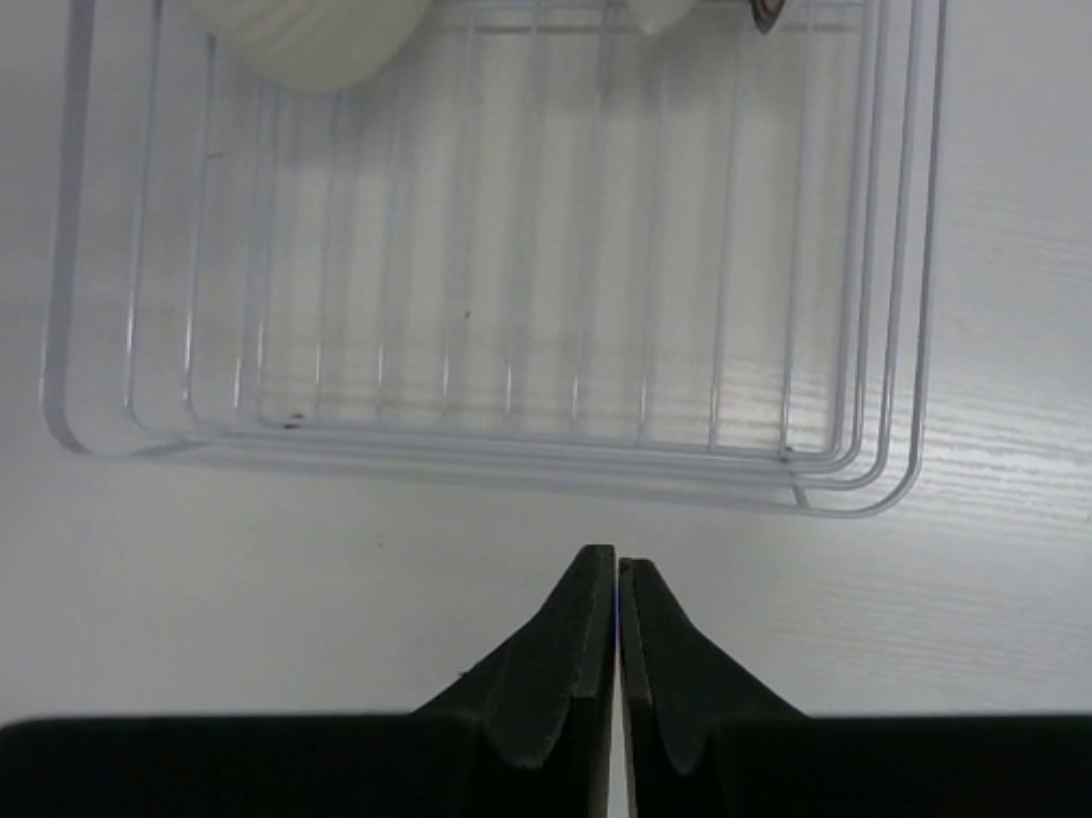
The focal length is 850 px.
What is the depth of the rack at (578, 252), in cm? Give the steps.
Physical size: about 42.7 cm
Opposite edges: (60, 184), (932, 222)
Size in the image = sqrt((932 - 60)^2 + (222 - 184)^2) = 873 px
Depth = focal length * physical size / size in the image = 850 * 42.7 / 873 = 41.6 cm
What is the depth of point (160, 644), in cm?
41.8
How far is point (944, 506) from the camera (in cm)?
36.3
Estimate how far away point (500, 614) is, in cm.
39.2
